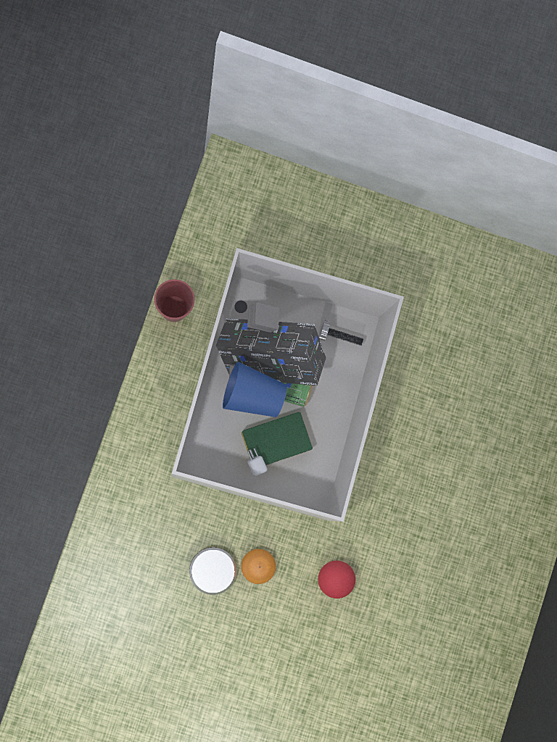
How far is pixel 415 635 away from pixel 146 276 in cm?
127.4

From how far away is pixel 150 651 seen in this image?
7.582 ft

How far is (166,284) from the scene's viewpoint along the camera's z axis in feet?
7.51

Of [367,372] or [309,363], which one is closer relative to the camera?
[309,363]

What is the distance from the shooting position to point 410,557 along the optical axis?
237.1 cm

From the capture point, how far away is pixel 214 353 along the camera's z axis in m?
2.38

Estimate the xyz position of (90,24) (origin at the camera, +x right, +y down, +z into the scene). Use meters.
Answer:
(-0.484, -0.892, 3.277)

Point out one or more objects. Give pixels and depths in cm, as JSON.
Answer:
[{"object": "sponge", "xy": [278, 438], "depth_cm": 232.9}, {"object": "charger", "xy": [256, 464], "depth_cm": 228.4}]

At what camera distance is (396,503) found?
93.66 inches

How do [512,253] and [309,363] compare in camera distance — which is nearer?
[309,363]

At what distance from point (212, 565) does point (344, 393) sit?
1.322 ft

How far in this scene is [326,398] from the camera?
7.826 ft

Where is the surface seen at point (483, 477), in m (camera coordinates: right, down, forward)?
(0.386, 0.200, 2.399)

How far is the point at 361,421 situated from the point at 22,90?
1512 millimetres

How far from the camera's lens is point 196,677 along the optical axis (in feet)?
7.59

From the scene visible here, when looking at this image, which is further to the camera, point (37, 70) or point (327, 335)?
point (37, 70)

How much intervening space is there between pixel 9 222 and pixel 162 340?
3.288 feet

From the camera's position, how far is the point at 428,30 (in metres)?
3.35
